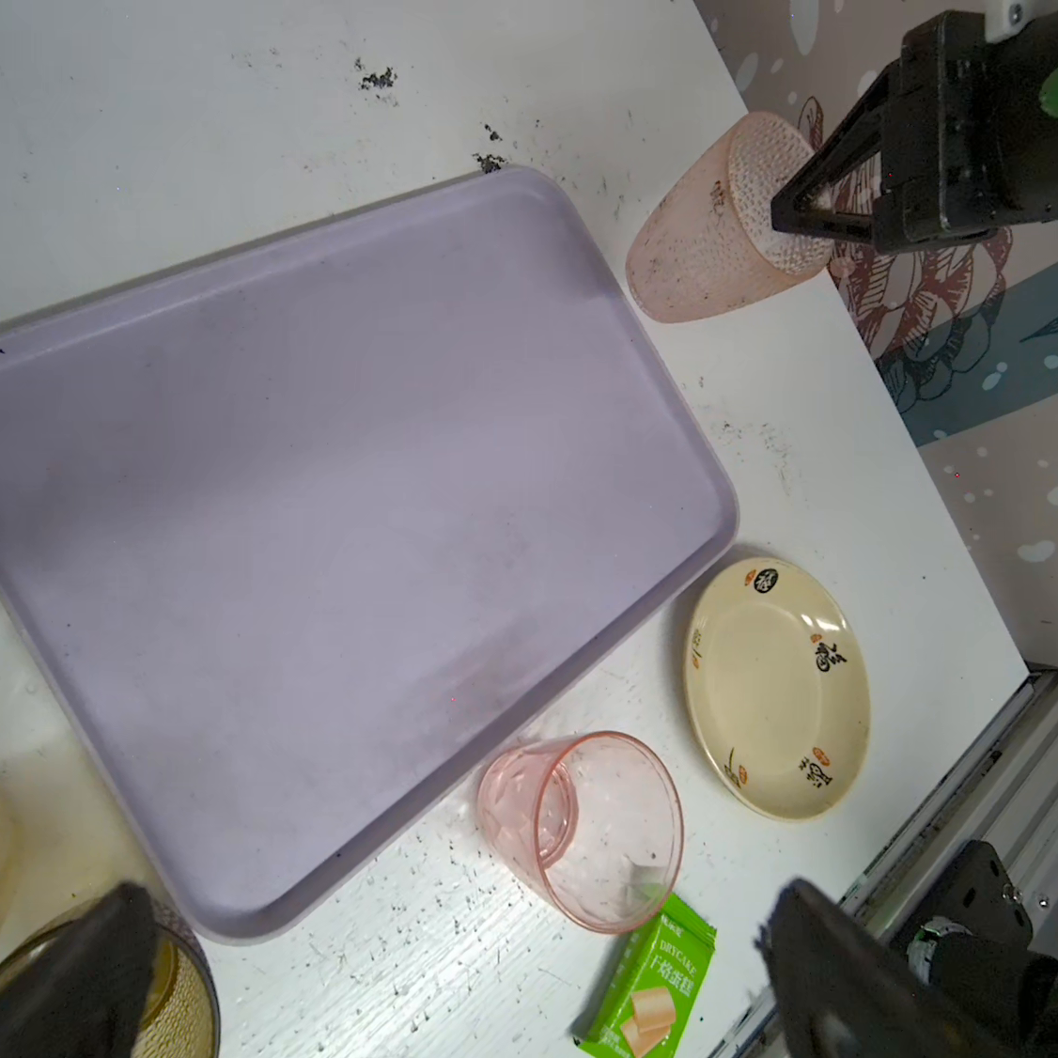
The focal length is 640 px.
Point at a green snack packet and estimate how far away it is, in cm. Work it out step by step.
Pixel: (635, 1031)
Edge pixels: (615, 970), (690, 1009)
Apparent size = sqrt((690 - 615)**2 + (1009 - 970)**2) = 85 px
True size ~ 4.4 cm
Distance = focal length * true size / apparent size = 640 * 4.4 / 85 = 33.1 cm
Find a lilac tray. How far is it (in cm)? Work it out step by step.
Pixel: (334, 483)
Edge pixels: (50, 678), (645, 336)
Apparent size = sqrt((645 - 50)**2 + (678 - 336)**2) = 686 px
True size ~ 38.3 cm
Distance = focal length * true size / apparent size = 640 * 38.3 / 686 = 35.7 cm
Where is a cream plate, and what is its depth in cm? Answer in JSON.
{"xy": [773, 663], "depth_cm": 41.5}
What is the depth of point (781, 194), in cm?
30.5
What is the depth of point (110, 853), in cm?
26.2
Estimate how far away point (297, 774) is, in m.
0.293
